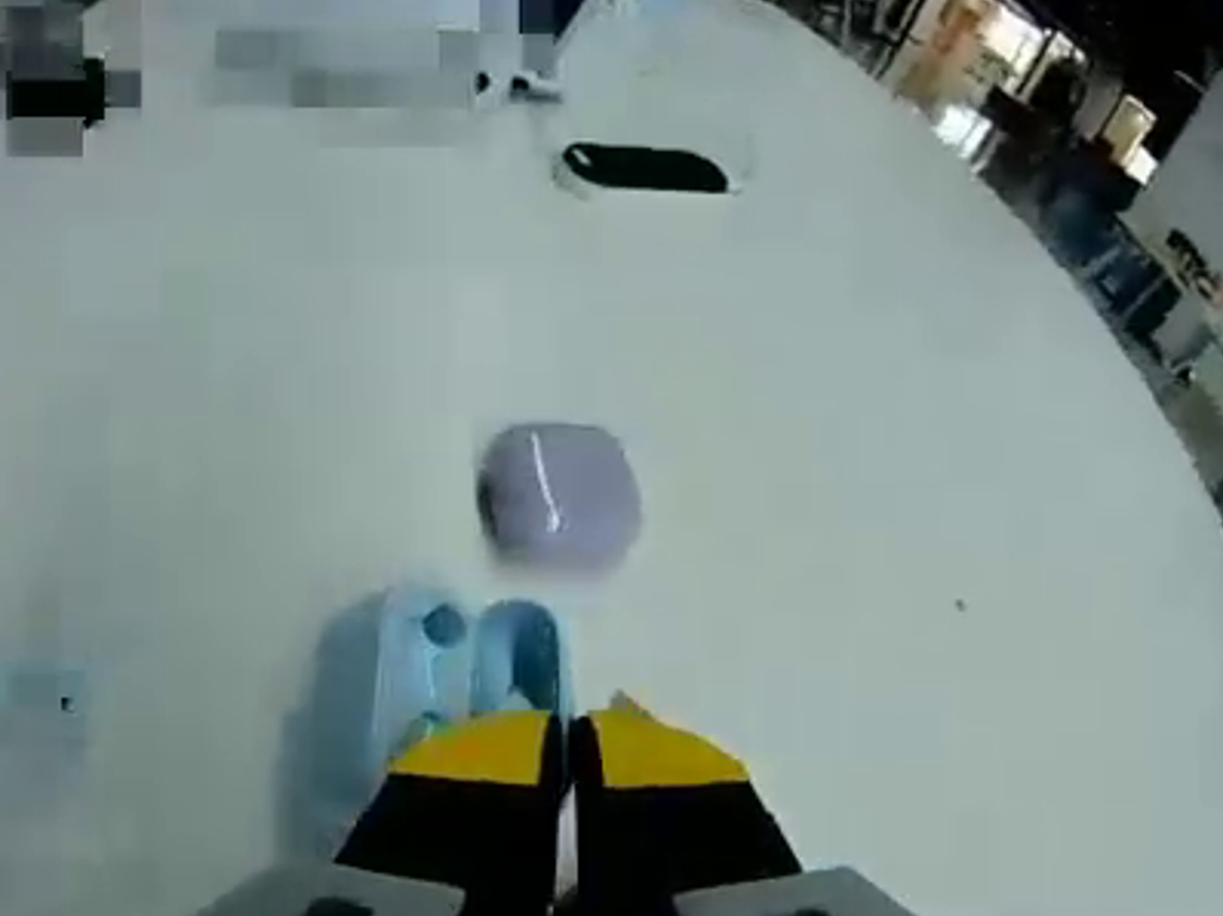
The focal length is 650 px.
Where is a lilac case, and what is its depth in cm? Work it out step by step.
Pixel: (557, 490)
Endpoints: (477, 499), (640, 499)
Size in pixels = 640 - 477 = 163 px
Actual size ≈ 5.3 cm
Depth = focal length · actual size / size in pixels = 650 · 5.3 / 163 = 21.1 cm
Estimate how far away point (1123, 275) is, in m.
2.705
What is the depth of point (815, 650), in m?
0.218
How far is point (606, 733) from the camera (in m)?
0.099
